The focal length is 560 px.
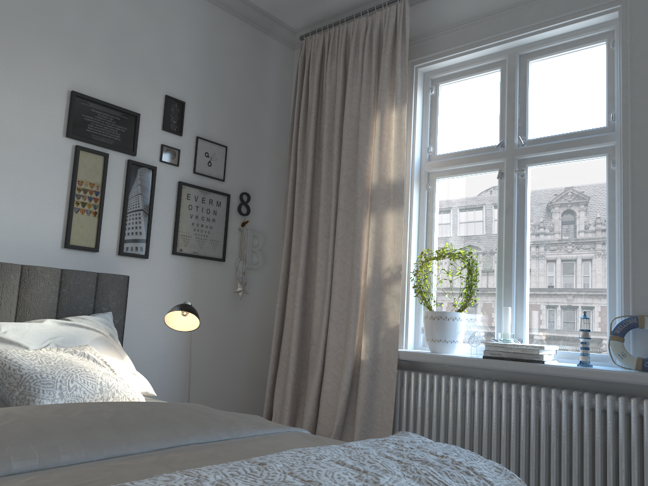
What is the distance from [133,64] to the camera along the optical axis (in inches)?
117

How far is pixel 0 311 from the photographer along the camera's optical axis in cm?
230

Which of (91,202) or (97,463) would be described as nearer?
(97,463)

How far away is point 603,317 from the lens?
2529 mm

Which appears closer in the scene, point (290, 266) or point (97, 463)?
point (97, 463)

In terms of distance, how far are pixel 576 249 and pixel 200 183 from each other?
205 cm

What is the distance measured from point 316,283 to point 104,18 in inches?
69.5

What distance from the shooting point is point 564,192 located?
8.91ft

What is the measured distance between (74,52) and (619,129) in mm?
2571

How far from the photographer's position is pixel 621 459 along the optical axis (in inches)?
85.7

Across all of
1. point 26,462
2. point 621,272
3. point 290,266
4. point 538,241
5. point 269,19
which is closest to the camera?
point 26,462

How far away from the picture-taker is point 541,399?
2401 millimetres

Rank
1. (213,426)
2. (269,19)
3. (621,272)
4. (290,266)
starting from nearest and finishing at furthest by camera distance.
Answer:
(213,426) → (621,272) → (290,266) → (269,19)

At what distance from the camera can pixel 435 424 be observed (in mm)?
2711

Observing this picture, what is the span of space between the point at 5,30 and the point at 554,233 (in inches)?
106

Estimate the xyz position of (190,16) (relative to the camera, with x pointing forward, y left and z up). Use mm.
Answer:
(3273, 777, 1383)

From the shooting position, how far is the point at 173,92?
3164mm

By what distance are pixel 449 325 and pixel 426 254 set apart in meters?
0.50

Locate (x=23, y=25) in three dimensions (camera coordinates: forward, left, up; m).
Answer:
(2.56, 1.37, 1.04)

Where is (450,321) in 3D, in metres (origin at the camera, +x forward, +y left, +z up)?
(2.79, -0.63, -0.34)

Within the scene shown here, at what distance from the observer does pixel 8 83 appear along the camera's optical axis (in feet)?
8.22

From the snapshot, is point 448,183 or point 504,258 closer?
point 504,258

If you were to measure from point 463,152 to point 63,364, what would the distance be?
222 centimetres
